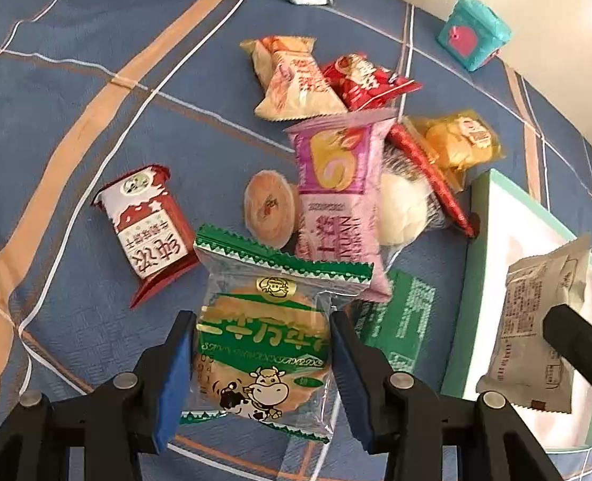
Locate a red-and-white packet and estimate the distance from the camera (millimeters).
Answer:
(147, 228), 168 millimeters

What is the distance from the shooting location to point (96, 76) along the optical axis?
8.43 inches

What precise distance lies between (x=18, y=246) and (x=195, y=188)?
13.4cm

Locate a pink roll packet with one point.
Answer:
[338,194]

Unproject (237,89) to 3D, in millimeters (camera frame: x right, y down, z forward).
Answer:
(-45, -124, 244)

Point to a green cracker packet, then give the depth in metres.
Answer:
(268, 338), 0.107 metres

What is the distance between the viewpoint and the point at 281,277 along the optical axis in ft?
0.379

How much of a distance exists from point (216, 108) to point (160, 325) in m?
0.165

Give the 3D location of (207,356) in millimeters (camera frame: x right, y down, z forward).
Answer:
(-30, 41, 106)

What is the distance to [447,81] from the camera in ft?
1.073

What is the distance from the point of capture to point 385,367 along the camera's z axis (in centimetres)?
8.9

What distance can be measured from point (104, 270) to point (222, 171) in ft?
0.339

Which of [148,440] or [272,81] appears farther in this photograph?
[272,81]

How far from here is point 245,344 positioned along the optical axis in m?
0.106

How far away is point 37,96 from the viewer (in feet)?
0.637

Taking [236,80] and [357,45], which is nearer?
[236,80]

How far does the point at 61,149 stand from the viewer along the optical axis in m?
0.188

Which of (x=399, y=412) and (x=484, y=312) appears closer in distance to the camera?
(x=399, y=412)

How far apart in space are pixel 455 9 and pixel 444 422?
466mm

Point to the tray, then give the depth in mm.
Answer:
(486, 235), 227 mm

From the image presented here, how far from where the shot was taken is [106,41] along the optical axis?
0.230 meters
